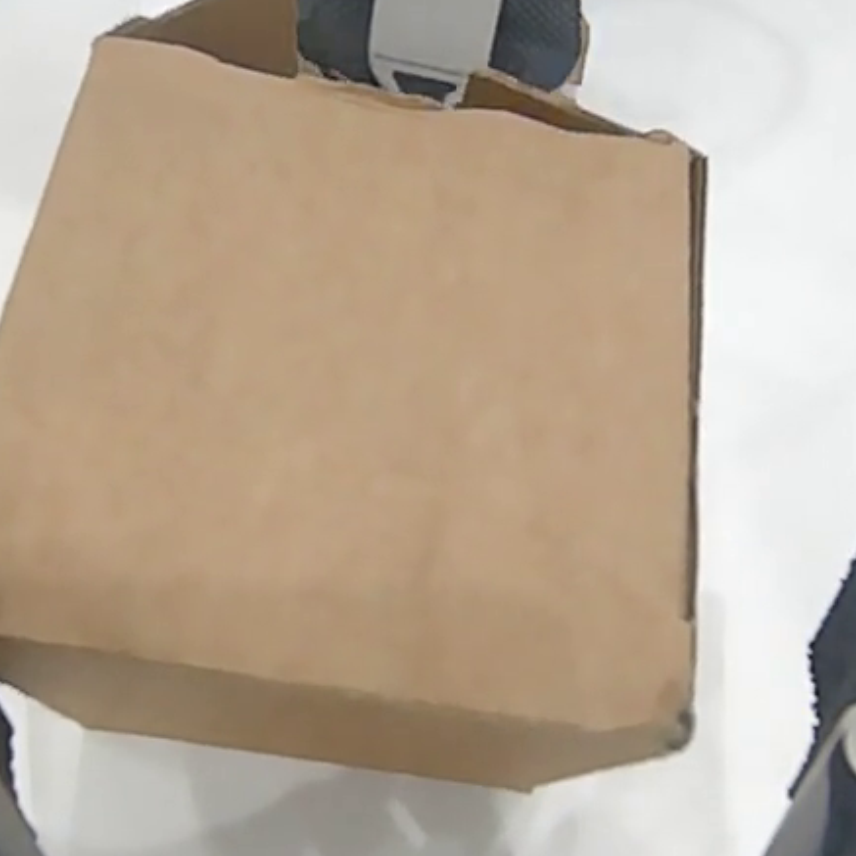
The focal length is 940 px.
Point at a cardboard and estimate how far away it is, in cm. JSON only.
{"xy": [330, 433], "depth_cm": 10.1}
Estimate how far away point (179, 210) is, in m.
0.111
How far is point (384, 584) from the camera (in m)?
0.095
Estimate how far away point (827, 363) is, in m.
0.208
